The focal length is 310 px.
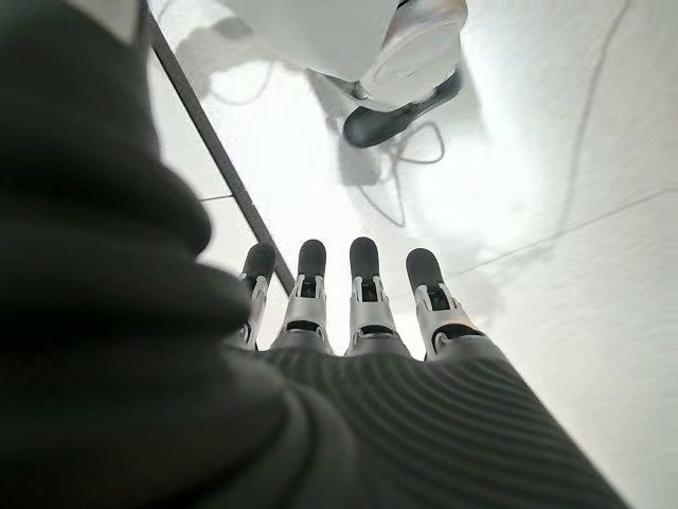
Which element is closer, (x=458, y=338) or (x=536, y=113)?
(x=458, y=338)

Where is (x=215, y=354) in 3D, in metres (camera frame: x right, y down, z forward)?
(-0.019, 0.019, 0.062)

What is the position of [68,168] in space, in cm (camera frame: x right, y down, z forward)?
(-4.0, -1.4, 5.1)

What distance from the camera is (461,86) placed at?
467 mm

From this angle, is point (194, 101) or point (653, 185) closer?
point (653, 185)

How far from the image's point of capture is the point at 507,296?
0.505 m

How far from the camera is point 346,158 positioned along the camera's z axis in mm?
541

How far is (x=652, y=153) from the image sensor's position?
1.337 ft

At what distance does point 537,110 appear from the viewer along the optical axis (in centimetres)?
44.4

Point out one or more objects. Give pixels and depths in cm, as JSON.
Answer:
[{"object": "pale glossy floor", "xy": [551, 160], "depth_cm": 45.1}]

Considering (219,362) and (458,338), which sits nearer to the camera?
(219,362)

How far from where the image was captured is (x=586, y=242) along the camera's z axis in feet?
1.498

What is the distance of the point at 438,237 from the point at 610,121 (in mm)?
267

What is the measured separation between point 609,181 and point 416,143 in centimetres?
26.8

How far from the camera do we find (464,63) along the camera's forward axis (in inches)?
18.11

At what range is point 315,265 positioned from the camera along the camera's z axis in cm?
13.9

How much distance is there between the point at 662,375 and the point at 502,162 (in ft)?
1.315
